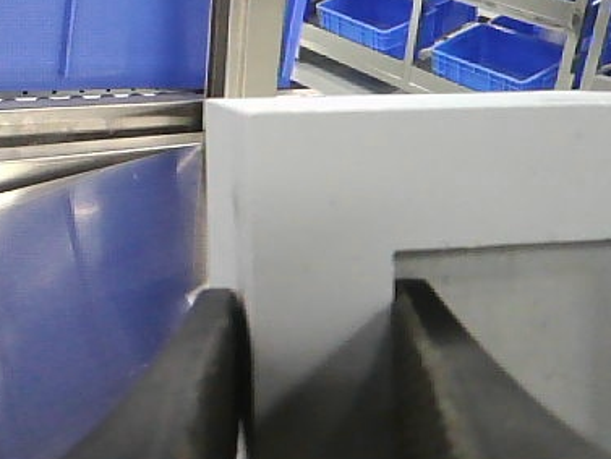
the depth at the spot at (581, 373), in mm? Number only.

137

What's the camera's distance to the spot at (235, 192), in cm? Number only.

11.6

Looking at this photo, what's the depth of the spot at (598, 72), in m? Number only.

2.462

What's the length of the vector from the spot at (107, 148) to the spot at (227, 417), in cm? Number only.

65.9

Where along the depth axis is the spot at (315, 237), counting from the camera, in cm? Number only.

11.5

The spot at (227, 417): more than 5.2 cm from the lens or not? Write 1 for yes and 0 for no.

1

